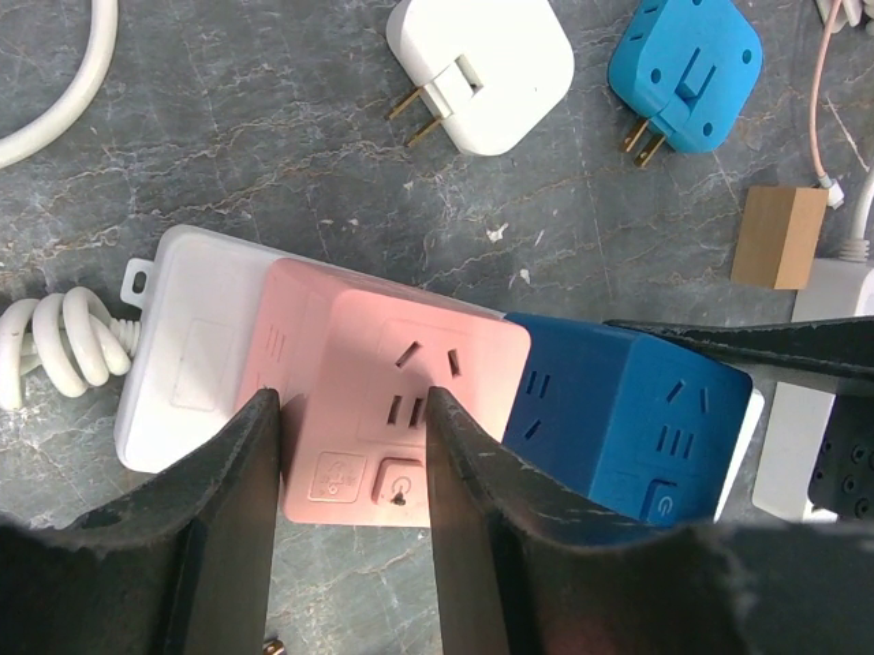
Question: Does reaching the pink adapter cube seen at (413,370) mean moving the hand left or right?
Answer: right

